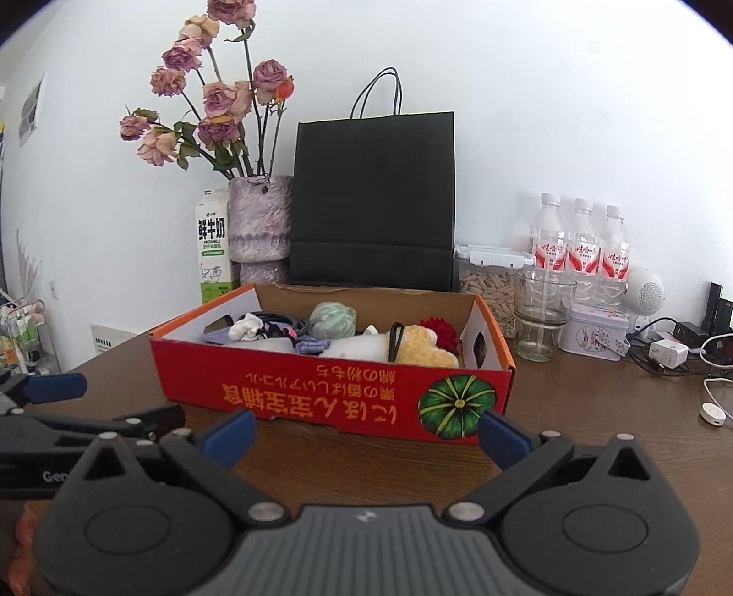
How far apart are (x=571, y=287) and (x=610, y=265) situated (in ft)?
0.559

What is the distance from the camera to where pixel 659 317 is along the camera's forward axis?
1.443 feet

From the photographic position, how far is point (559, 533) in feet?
0.146

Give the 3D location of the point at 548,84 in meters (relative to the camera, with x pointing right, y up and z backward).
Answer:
(0.312, 0.428, -0.414)

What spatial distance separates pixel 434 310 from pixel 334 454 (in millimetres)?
255

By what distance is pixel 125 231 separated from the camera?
30.70 inches

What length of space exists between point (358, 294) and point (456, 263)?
0.151 m

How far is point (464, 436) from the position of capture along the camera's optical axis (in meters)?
0.257

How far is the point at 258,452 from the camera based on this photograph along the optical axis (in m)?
0.247

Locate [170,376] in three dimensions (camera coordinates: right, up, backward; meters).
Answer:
(-0.191, -0.043, -0.287)

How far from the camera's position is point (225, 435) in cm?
10.2

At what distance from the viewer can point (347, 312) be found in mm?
430

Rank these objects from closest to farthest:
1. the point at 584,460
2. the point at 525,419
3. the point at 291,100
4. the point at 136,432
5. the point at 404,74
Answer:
the point at 584,460, the point at 136,432, the point at 525,419, the point at 404,74, the point at 291,100

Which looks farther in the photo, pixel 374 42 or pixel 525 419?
pixel 374 42

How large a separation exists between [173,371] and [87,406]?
13.6 cm

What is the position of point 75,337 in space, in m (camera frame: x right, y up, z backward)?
(-1.256, -0.028, -1.056)

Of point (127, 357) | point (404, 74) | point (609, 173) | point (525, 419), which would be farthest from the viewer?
point (404, 74)

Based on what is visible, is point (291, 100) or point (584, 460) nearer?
point (584, 460)

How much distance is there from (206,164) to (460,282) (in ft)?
2.005

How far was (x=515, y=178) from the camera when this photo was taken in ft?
1.625

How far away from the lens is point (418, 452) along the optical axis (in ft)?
0.829

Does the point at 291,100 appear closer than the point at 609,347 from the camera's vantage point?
No

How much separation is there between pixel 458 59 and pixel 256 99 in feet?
1.160
